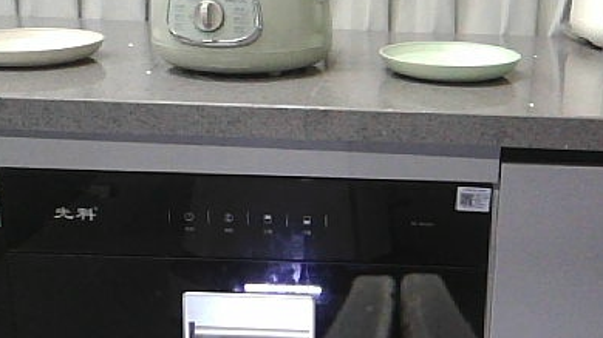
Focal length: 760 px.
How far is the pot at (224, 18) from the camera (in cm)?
99.2
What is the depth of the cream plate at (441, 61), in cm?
102.3
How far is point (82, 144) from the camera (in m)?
0.903
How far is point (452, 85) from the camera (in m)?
1.005
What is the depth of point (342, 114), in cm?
87.3
